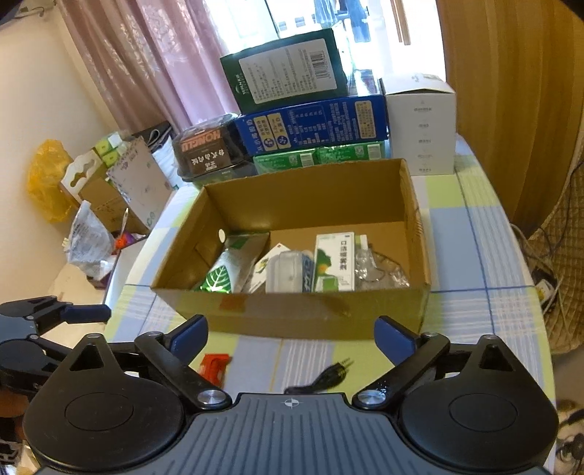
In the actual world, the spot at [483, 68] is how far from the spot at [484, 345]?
Around 27.4 inches

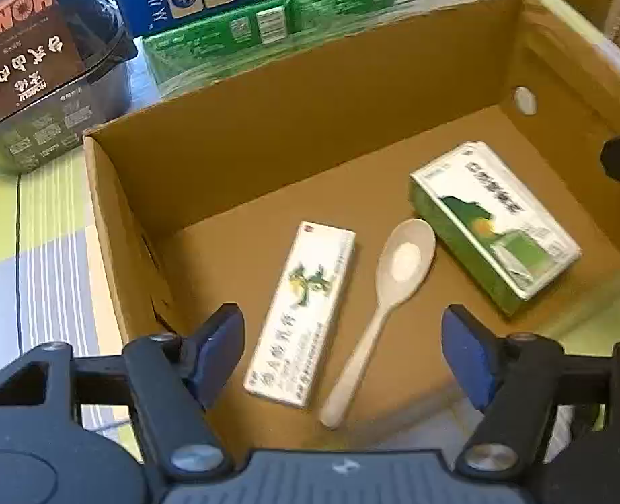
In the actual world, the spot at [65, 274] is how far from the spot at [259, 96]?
Around 8.6 inches

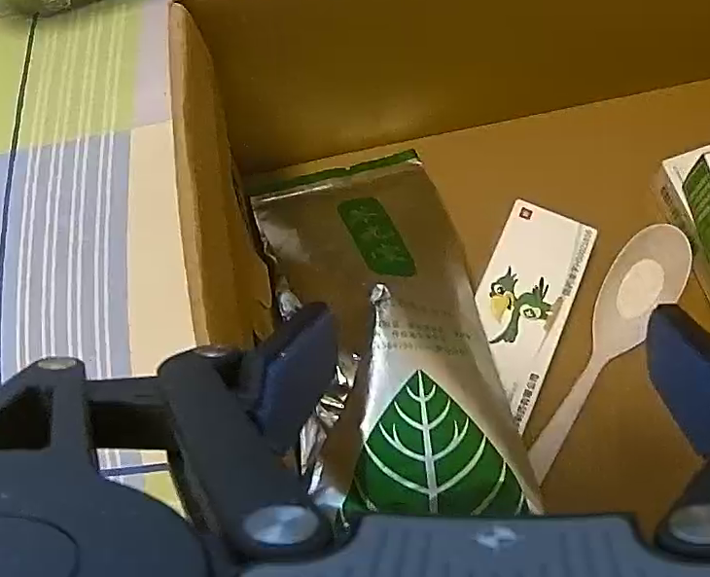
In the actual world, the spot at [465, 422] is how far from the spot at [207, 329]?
Around 4.0 inches

